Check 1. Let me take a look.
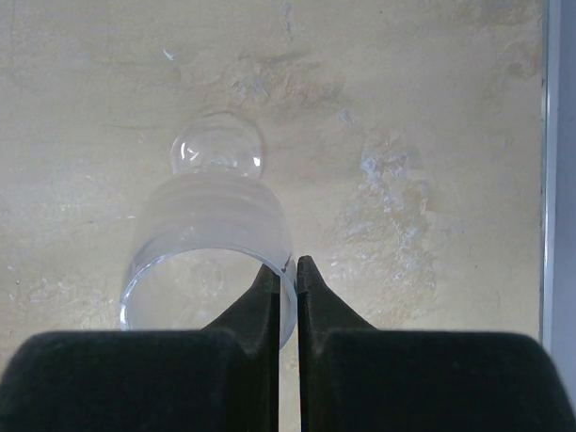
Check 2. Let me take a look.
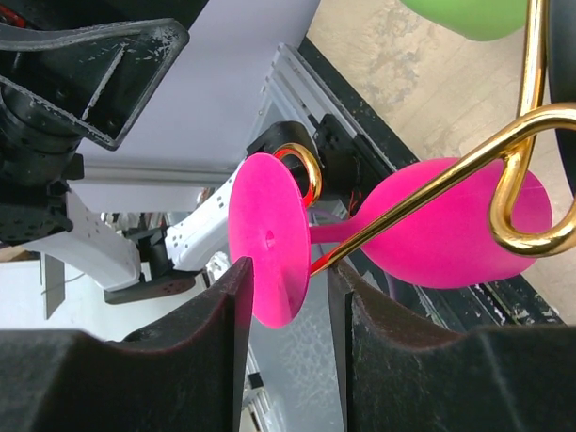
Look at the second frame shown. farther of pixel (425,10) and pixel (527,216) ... pixel (425,10)
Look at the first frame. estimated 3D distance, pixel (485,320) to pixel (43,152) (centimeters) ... 41.5
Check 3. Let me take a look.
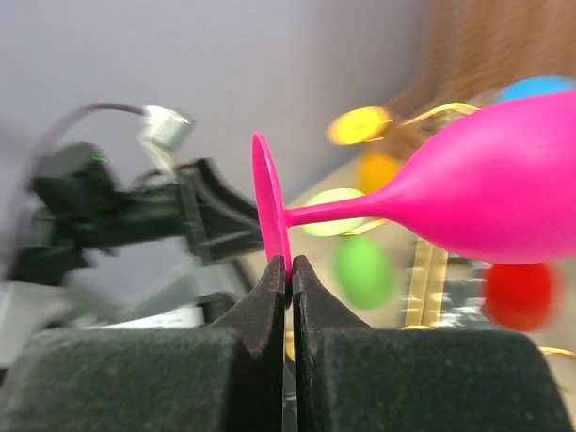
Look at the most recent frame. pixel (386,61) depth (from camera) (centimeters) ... 83.9
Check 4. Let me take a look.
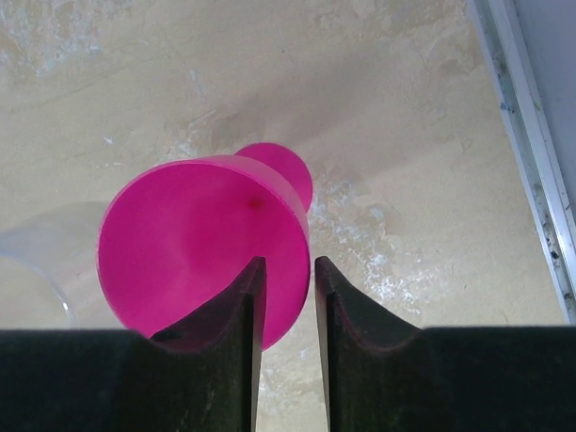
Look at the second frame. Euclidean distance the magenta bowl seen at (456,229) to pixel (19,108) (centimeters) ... 29.0
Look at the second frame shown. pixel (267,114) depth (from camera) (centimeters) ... 71.1
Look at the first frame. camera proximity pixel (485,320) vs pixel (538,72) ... pixel (538,72)
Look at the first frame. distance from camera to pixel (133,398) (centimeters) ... 3.1
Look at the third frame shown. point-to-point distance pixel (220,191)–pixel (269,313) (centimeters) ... 39.1
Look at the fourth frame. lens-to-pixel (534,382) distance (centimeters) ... 3.1
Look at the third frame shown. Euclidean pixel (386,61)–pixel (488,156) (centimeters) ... 77.9
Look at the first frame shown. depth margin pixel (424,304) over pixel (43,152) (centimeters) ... 7.4
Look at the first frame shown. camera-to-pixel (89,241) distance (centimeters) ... 29.4
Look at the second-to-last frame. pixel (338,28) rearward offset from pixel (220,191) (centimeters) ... 27.6
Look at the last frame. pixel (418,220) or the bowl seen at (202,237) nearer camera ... bowl seen at (202,237)
